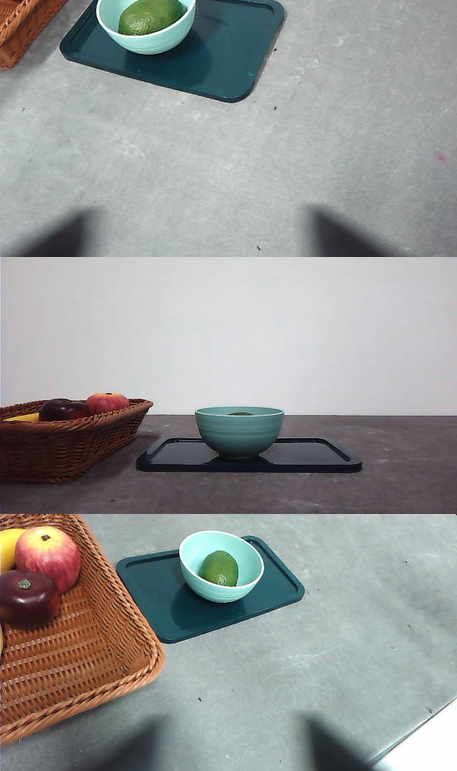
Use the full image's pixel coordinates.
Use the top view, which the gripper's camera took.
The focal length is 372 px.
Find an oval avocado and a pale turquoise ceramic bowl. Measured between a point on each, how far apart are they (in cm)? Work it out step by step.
Oval avocado: at (150, 14), depth: about 43.7 cm
Pale turquoise ceramic bowl: at (145, 42), depth: about 41.2 cm
Difference across the image: about 3.9 cm
Depth difference = 43.7 - 41.2 = 2.5 cm
Distance = sqrt(difference across the image^2 + depth difference^2) = sqrt(3.9^2 + 2.5^2) = 4.6 cm
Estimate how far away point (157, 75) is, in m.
0.449
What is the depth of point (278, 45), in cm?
44.9
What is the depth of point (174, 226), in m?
0.350
